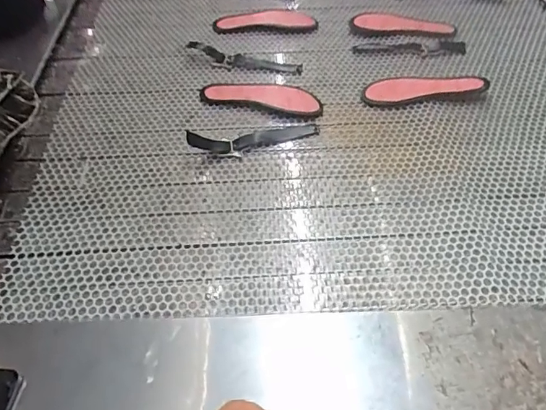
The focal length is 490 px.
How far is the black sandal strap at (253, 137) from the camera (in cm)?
91.0
